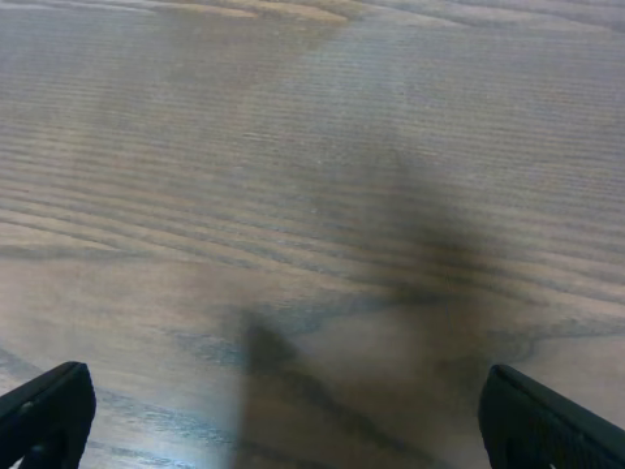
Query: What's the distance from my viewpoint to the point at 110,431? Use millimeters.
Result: 174mm
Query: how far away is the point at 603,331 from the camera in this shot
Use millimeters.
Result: 188mm
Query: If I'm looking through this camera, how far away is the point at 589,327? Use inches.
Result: 7.4in
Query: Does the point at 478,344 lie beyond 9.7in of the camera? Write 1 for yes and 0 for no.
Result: 0
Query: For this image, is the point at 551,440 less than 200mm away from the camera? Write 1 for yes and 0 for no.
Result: 1
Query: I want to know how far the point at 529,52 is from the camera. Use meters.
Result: 0.261m
